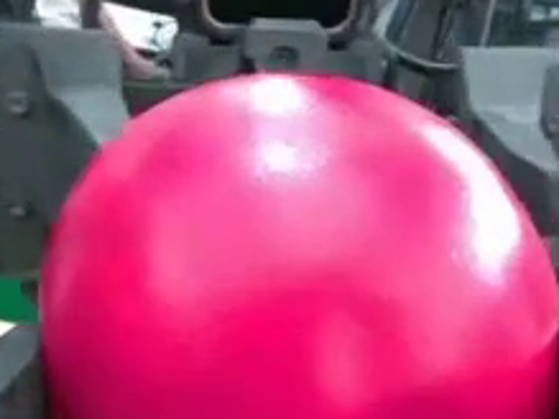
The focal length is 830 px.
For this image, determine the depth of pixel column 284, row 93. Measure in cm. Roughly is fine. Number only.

10

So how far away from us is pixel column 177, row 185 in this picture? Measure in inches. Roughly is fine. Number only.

4

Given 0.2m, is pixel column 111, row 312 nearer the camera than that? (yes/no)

Yes

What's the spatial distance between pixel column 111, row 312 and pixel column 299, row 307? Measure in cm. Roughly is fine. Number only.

2

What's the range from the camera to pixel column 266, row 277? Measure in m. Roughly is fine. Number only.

0.09

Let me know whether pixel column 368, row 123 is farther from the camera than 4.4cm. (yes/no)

Yes

